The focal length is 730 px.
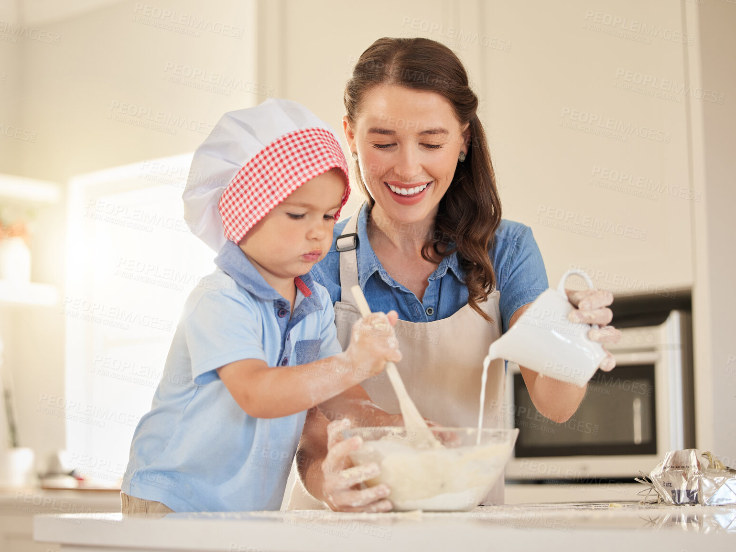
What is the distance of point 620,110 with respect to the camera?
6.92ft

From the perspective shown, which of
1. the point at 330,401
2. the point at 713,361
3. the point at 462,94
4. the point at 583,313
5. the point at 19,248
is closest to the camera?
the point at 583,313

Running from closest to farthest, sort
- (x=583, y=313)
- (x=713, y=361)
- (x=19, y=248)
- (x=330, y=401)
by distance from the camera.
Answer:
(x=583, y=313)
(x=330, y=401)
(x=713, y=361)
(x=19, y=248)

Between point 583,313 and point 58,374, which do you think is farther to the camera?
point 58,374

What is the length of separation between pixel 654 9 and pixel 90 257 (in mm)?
2507

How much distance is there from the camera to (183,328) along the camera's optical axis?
3.22ft

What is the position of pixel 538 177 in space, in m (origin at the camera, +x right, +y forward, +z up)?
(0.51, 2.23, 0.30)

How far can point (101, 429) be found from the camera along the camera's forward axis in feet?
10.8

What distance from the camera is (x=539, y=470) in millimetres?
2226

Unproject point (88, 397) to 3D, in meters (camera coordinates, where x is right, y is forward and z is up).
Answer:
(-1.27, 3.30, -0.55)

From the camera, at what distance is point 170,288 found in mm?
3175

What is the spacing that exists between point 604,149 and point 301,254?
4.67ft

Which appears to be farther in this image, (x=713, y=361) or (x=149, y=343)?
(x=149, y=343)

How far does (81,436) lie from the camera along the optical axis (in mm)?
3271

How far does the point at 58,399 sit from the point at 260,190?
107 inches

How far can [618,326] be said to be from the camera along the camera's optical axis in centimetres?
219

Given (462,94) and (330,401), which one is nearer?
(330,401)

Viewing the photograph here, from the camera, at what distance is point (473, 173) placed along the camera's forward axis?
1374mm

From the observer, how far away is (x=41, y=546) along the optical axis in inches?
103

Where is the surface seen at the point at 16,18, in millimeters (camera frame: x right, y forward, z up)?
(-1709, 3537, 1251)

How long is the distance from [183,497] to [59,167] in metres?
2.90

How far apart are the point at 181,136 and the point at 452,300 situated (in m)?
2.13

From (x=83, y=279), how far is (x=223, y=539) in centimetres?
294
